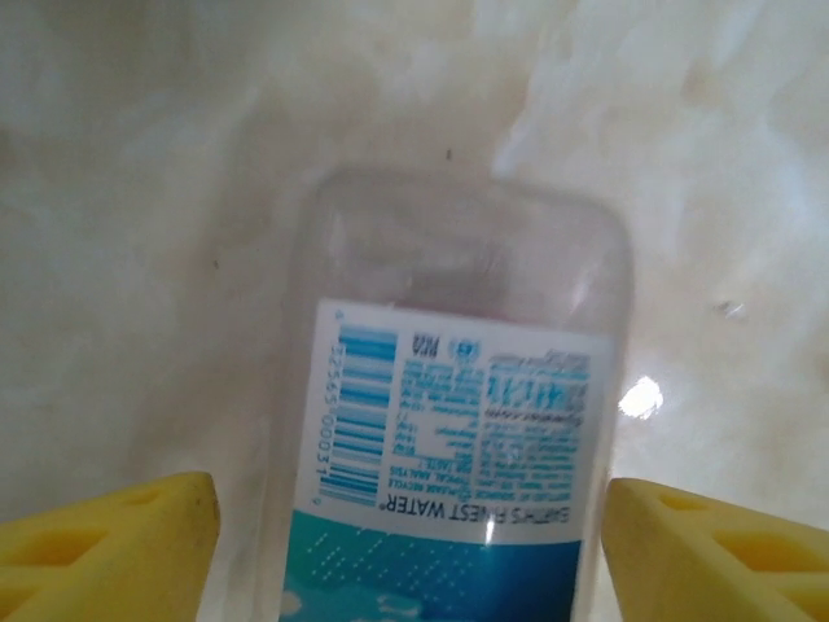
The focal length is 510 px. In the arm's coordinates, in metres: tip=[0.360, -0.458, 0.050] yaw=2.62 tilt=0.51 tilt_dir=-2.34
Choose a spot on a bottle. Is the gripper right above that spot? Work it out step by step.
Bottle: at (454, 426)
Where the gripper would land: (410, 501)
Gap right in the picture ≈ 0.002 m
Gap up in the picture ≈ 0.019 m
Picture right, in the arm's axes = (cos(yaw), sin(yaw)) = (cos(2.62), sin(2.62)) = (-0.867, 0.498)
Picture up, in the arm's axes = (-sin(yaw), cos(yaw)) = (-0.498, -0.867)
Move = gap right × picture right + gap up × picture up = 0.002 × (-0.867, 0.498) + 0.019 × (-0.498, -0.867) = (-0.011, -0.015) m
New position = tip + move = (0.360, -0.458) + (-0.011, -0.015) = (0.349, -0.473) m
Length of the move = √((-0.011)² + (-0.015)²) = 0.019 m
Lined up (within 0.02 m)? 0.019 < 0.02, so yes
